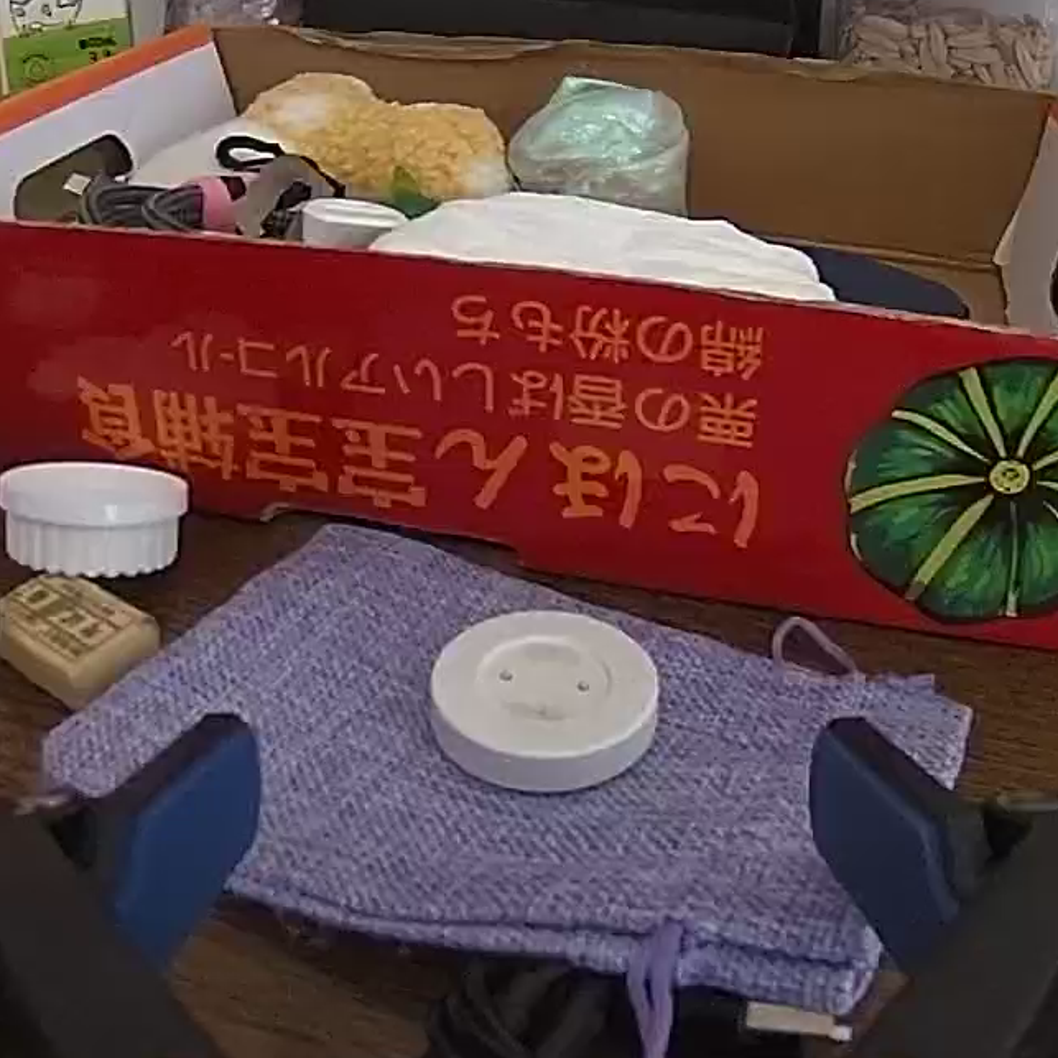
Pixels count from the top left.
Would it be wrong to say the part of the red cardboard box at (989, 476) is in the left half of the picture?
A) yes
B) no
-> A
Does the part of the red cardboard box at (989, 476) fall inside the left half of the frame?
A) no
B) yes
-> A
